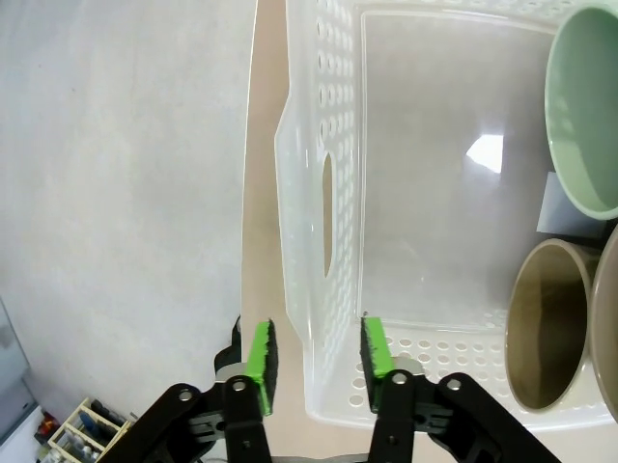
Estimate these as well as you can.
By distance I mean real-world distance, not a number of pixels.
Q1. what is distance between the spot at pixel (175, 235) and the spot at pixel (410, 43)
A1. 139.6 centimetres

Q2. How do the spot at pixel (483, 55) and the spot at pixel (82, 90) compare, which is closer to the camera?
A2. the spot at pixel (483, 55)

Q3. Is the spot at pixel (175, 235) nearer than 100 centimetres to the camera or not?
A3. nope

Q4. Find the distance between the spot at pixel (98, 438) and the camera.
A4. 239.2 centimetres

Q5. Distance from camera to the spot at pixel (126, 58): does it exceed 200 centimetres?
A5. nope

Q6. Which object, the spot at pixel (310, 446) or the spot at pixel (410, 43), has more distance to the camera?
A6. the spot at pixel (310, 446)

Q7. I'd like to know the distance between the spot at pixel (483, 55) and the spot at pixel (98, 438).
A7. 357.6 centimetres

